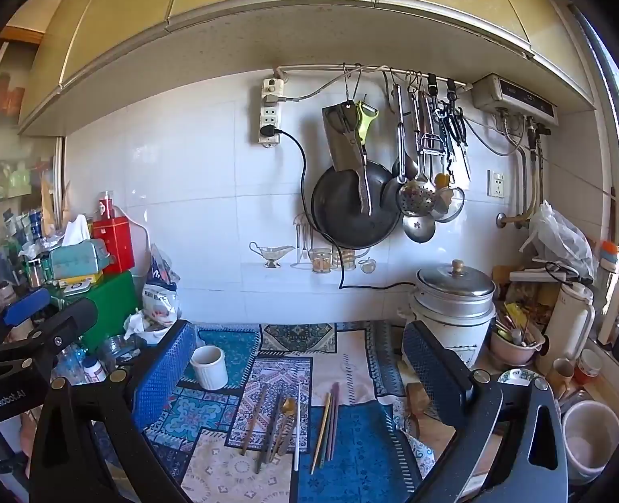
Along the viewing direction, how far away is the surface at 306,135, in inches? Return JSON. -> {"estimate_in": 24.7}
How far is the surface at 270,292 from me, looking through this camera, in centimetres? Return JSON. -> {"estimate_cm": 75.2}
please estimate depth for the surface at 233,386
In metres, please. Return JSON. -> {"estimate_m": 0.560}
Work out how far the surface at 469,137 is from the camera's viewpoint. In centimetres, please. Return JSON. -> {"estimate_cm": 60.1}
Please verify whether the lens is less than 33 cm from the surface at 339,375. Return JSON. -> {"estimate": false}
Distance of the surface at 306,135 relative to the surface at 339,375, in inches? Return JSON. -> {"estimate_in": 26.0}
